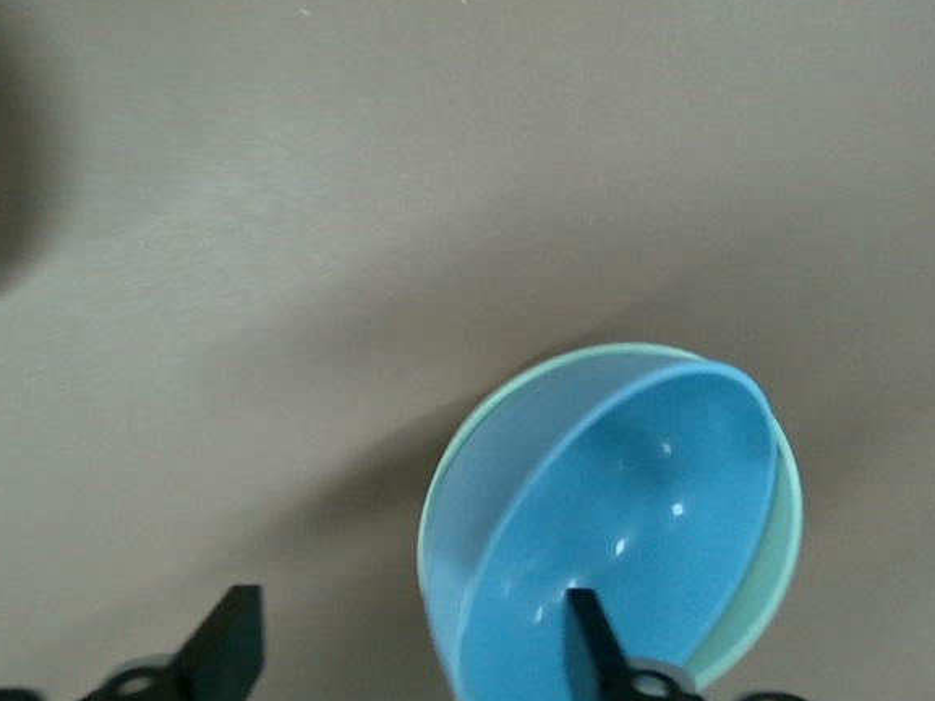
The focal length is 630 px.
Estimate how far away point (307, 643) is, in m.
0.261
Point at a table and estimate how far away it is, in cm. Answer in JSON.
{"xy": [412, 619], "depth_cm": 26.4}
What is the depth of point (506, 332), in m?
0.248
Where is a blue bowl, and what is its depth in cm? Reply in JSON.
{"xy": [629, 530], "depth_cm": 25.3}
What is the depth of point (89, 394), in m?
0.233
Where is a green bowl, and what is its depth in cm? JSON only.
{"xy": [785, 539], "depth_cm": 23.0}
